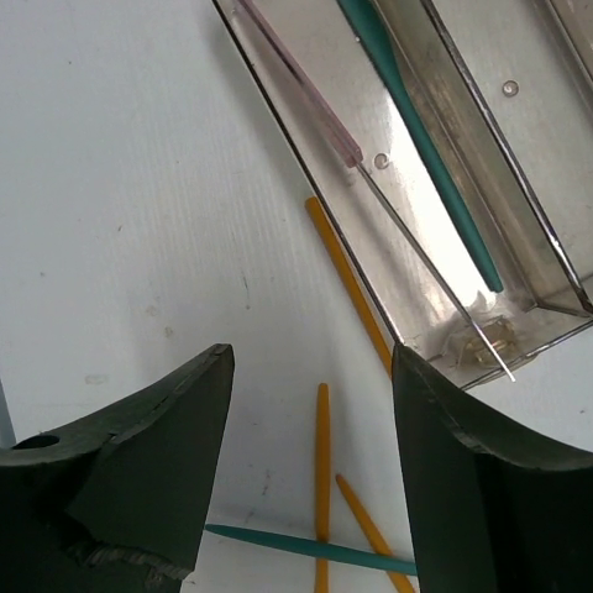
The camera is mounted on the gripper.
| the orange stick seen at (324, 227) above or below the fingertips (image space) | Above. |
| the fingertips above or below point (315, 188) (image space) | Below. |
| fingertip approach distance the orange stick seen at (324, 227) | 11.8 cm. |
